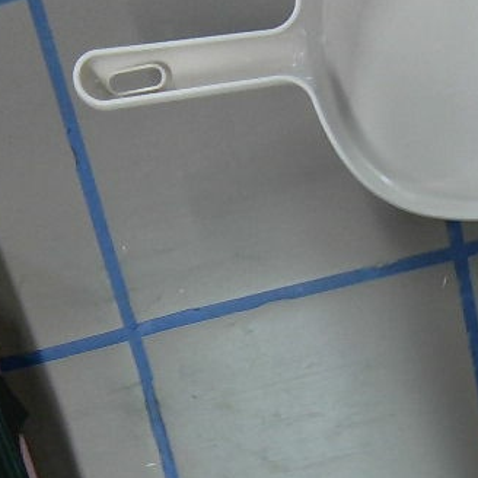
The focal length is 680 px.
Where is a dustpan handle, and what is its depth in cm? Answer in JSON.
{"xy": [134, 75], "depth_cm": 37.4}
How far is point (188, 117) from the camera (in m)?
0.456
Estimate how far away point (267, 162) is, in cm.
46.1
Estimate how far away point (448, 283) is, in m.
0.473
